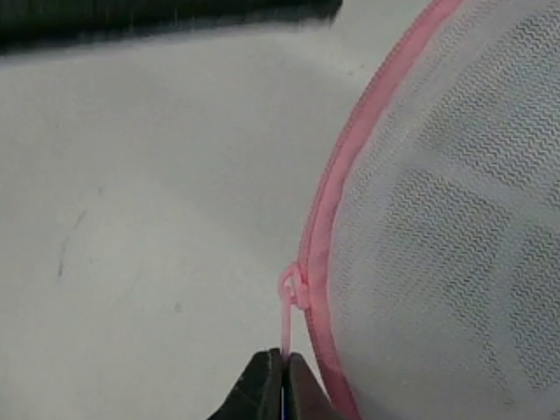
how about point column 202, row 303, is it farther than 50 cm from the camera
Yes or no?
=> No.
Tell me the distance from the viewpoint to point column 342, row 121. Reply in plain English.
=> From where the picture was taken, point column 342, row 121 is about 31.6 cm away.
When you look at this photo, can you tell me which of the two, point column 205, row 338 or point column 503, row 125, is positioned farther away from the camera that took it? Reply in plain English.
=> In terms of distance to the camera, between point column 205, row 338 and point column 503, row 125 the larger belongs to point column 205, row 338.
Estimate the camera's range to point column 294, row 394. Reply in plain English.
=> Relative to the camera, point column 294, row 394 sits at a depth of 11.3 cm.
How far away does point column 158, row 305 sit from the point where this was shot? Reply in plain English.
=> The estimated depth of point column 158, row 305 from the camera is 35.8 cm.
Point column 4, row 123 — depth? Reply in plain English.
=> Measured from the camera, point column 4, row 123 is 46.0 cm away.
